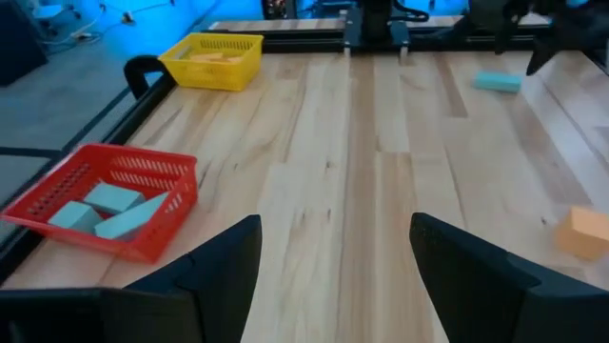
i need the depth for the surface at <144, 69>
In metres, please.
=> 0.558 m
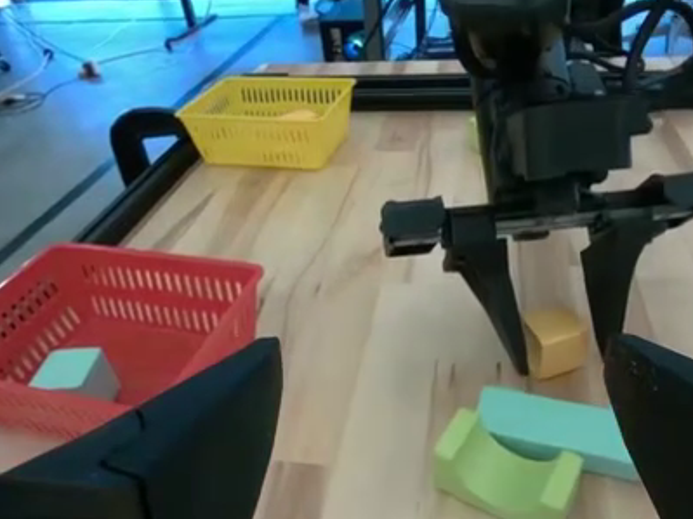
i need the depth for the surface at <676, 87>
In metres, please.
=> 0.583 m
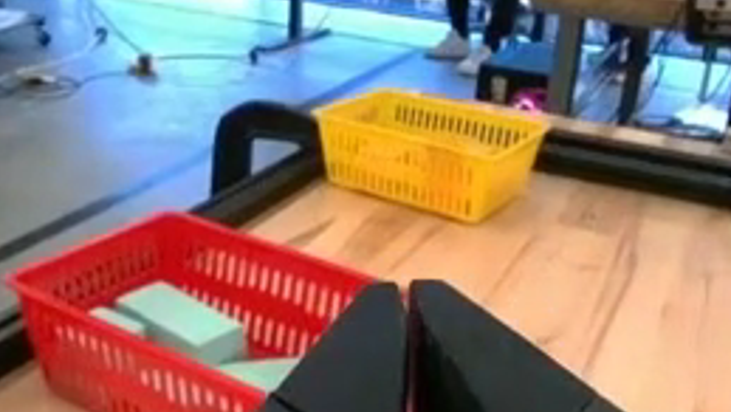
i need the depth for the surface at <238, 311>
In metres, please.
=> 0.471 m
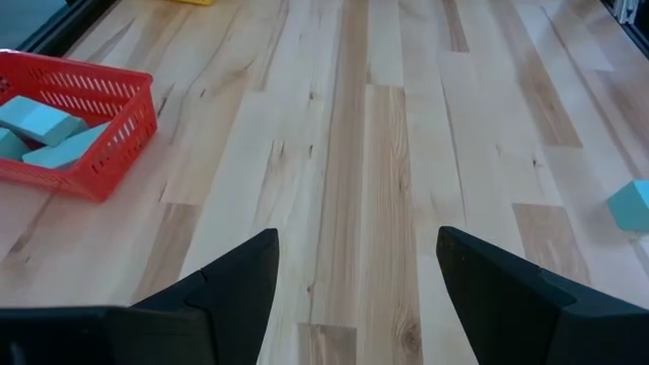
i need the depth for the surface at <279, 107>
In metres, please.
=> 0.346 m
